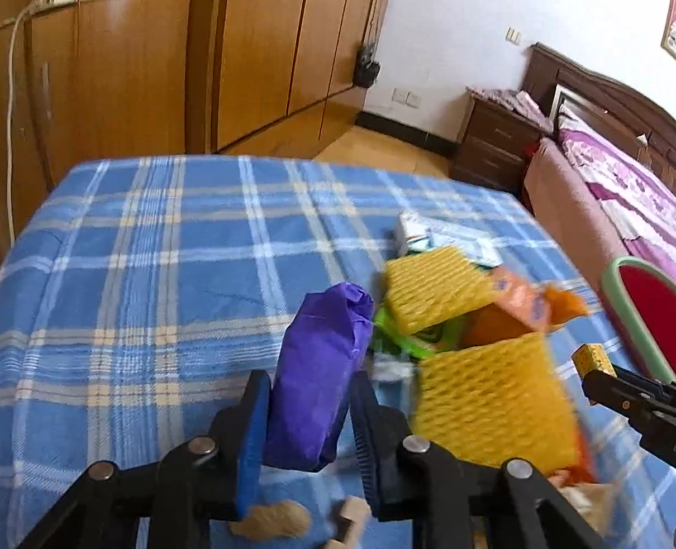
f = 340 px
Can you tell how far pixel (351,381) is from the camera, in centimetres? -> 10.6
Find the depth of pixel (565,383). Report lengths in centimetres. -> 21.1
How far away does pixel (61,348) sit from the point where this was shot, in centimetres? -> 14.3
